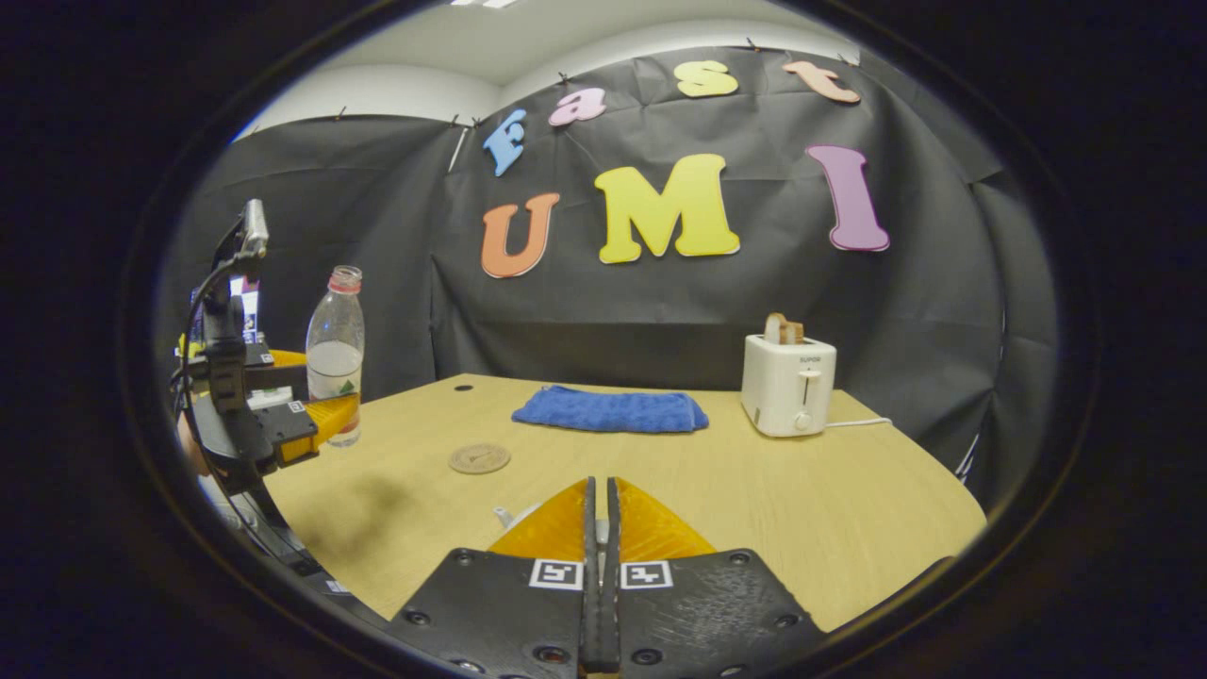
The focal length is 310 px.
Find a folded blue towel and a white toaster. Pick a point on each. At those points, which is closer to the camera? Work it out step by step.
Folded blue towel: at (609, 411), depth ~ 57.2 cm
White toaster: at (786, 385), depth ~ 41.7 cm
Comparison: 41.7 < 57.2
Closer to the camera: white toaster
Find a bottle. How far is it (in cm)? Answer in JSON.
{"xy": [335, 358], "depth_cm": 18.6}
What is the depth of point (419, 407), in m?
0.65
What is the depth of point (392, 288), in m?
1.09
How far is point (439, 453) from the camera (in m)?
0.43
